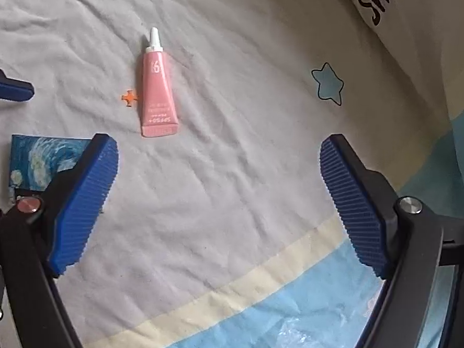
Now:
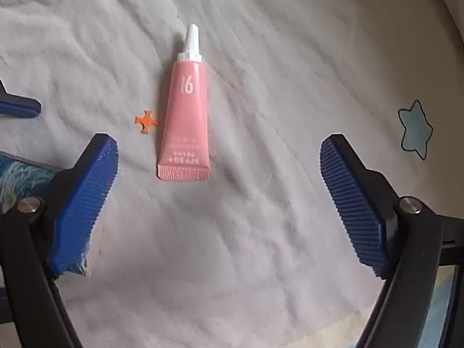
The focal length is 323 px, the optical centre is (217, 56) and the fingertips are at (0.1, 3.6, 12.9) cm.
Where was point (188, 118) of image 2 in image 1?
[159, 89]
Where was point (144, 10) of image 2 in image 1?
[117, 22]
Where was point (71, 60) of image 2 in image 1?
[69, 63]
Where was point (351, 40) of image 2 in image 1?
[268, 26]
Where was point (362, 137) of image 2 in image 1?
[285, 93]
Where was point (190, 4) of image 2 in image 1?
[149, 14]
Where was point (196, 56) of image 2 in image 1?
[158, 47]
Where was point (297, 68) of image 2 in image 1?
[230, 50]
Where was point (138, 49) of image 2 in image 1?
[116, 49]
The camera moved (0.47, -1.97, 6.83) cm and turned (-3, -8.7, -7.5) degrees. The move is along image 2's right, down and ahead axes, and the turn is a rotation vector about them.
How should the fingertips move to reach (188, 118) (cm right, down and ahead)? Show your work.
In image 1: (159, 89)
Lens distortion: small
With the camera's turn undone = (159, 89) rotated by (3, 8.7, 7.5) degrees = (206, 67)
Disparity in y = 67 - 118 = -51 px
Pixels from centre = 67 - 56 = 11 px
Depth = (focal length * move down - pixels from centre * move ahead) / disparity = (323 * (-1.97) - 11 * 6.83) / (-51) = (-636.31 - 75.13) / (-51) = -711.44 / (-51) = 13.9 cm
Right of the camera = (x - centre x) * depth / focal length = (188 - 217) * 13.9 / 323 = -1.2 cm
Down from the camera = (y - centre y) * depth / focal length = (118 - 56) * 13.9 / 323 = 2.7 cm
From the fingertips = (right, down, depth) - fingertips = (-1.2, 2.7, 13.9) - (0.1, 3.6, 12.9) = (-1.3, -0.9, 1.0) cm
Is that point where the fingertips would close? maybe
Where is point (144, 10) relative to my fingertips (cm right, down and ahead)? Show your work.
In image 1: (117, 22)
Lens distortion: too large to triangulate
Depth by eye ~ 16.2 cm
Right of the camera ~ -3.8 cm
Down from the camera ~ -2.4 cm
From the fingertips = (right, down, depth) - fingertips = (-3.8, -2.4, 16.2) - (0.1, 3.6, 12.9) = (-3.9, -6.0, 3.3) cm
Is that point where the fingertips would close? no
